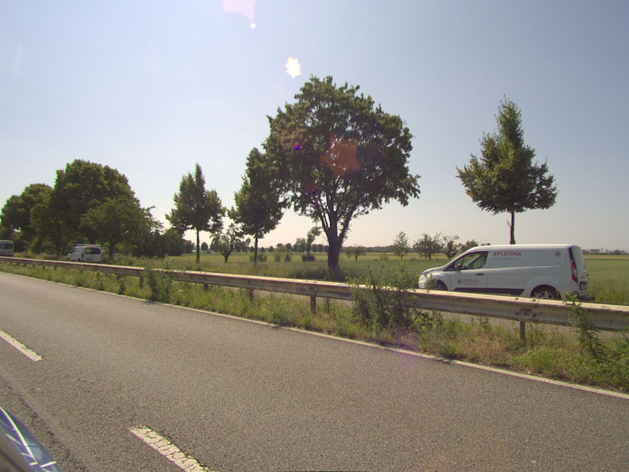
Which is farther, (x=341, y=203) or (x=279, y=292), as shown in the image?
(x=341, y=203)

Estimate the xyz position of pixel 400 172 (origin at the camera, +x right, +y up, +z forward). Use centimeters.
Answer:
(458, 327, 2080)

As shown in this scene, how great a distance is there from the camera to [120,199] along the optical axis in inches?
2212

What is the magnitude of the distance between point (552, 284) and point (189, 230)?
3505 cm

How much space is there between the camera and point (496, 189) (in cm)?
1899

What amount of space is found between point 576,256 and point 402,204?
17.6m

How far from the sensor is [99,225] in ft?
151

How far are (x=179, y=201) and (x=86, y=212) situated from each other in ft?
47.8

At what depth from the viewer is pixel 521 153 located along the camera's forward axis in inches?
745

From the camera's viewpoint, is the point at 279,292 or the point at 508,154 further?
the point at 508,154

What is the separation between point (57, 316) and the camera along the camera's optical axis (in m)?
8.48

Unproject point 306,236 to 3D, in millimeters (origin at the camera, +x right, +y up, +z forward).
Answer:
(-1553, -74, 75362)

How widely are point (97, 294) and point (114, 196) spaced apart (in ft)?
165

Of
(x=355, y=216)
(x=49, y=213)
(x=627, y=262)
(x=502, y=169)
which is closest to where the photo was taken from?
(x=627, y=262)

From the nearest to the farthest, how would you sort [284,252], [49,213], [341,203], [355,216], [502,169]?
[502,169], [355,216], [341,203], [49,213], [284,252]

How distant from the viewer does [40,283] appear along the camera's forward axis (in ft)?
53.8

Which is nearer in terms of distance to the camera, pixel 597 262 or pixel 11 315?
pixel 11 315

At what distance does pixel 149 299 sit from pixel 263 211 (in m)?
22.7

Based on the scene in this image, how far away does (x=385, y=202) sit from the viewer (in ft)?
99.9

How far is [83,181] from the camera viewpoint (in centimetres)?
5590

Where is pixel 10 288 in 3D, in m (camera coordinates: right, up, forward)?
(-10.91, -1.83, 14.46)

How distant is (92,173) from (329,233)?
45.2 m

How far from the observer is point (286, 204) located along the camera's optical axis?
27866mm
